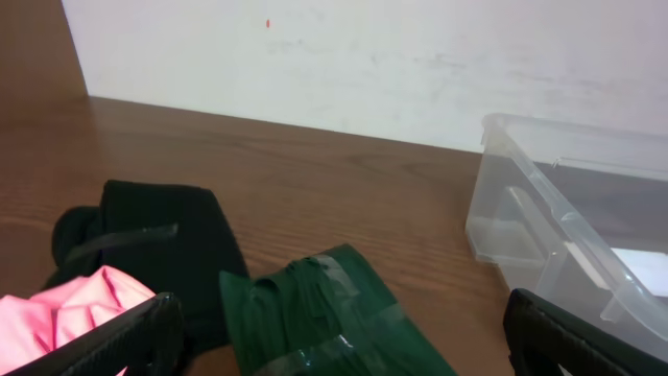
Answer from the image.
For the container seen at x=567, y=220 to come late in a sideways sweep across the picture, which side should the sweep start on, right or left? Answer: left
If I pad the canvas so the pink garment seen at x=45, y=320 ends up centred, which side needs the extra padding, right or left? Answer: left
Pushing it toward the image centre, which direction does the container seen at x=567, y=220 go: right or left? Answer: left
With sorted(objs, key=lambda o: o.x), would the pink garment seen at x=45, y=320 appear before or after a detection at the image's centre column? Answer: before
